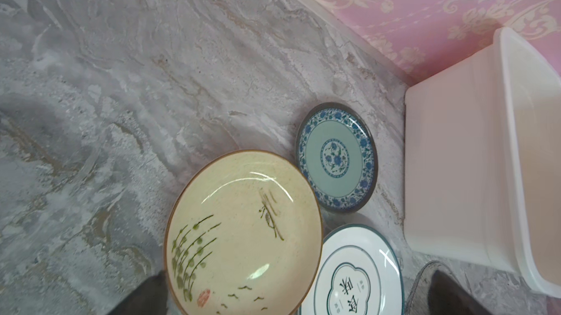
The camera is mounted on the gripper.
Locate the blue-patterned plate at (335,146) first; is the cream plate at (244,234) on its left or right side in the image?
Left
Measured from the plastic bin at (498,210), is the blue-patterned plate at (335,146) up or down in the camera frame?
Up
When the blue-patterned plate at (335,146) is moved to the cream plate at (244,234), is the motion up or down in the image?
Down
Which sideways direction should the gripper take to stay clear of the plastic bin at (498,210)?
Left
